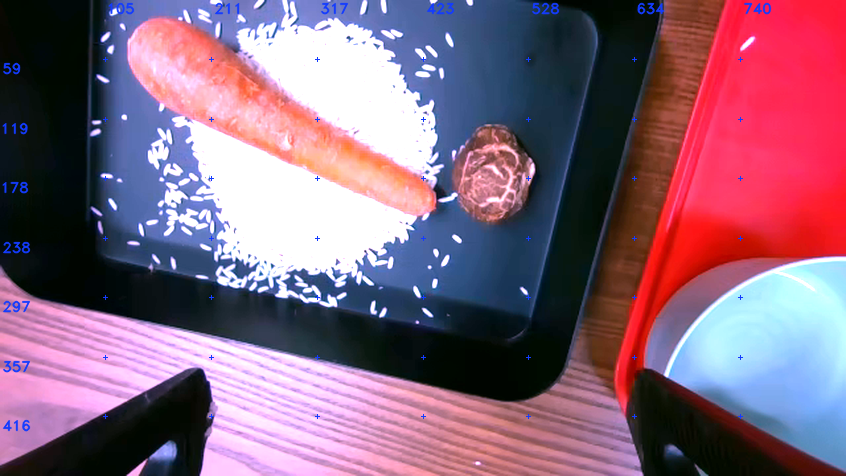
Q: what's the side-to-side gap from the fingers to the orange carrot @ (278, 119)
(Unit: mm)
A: 62 millimeters left
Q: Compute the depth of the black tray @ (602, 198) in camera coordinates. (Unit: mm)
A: 174 millimeters
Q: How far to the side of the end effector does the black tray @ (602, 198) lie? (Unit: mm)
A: 73 millimeters right
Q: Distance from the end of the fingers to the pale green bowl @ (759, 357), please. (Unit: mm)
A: 209 millimeters
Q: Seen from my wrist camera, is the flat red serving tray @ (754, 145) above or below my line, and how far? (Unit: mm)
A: 25 millimeters up
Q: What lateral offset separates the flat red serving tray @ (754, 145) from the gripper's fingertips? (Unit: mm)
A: 153 millimeters right
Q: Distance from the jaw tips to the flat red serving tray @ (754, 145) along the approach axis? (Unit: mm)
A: 124 millimeters
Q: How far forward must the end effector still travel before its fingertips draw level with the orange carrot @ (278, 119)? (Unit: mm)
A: 116 millimeters
